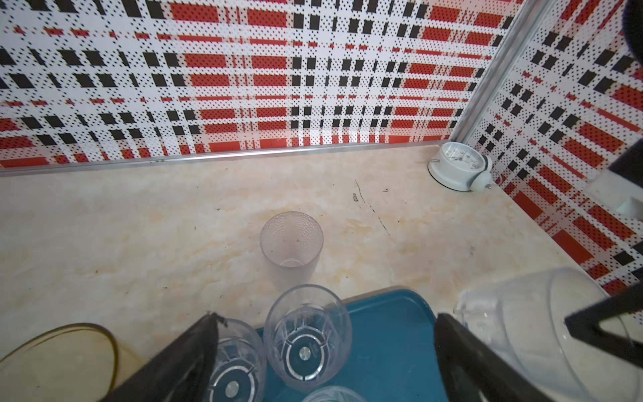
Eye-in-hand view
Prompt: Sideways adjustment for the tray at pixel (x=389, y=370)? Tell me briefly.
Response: 8.1 cm right or so.

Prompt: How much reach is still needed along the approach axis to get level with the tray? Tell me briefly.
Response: 9.9 cm from the fingertips.

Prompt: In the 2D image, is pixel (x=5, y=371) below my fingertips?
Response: Yes.

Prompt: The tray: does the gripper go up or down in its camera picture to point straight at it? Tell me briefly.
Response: Down, as the camera sees it.

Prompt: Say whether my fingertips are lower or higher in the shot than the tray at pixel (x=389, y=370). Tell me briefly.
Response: The fingertips are higher in the shot.

